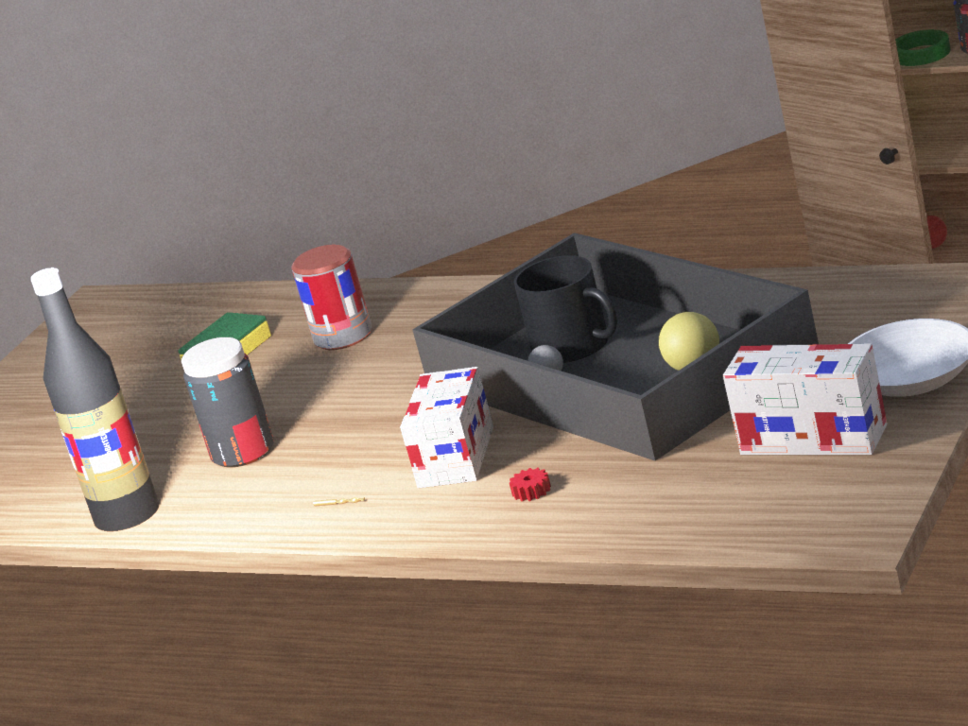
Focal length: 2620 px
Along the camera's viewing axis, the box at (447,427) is 2.77m out.
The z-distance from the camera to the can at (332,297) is 3.14m.
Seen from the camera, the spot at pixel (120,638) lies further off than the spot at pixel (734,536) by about 1.88m.
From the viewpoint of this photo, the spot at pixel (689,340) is 2.86m away.
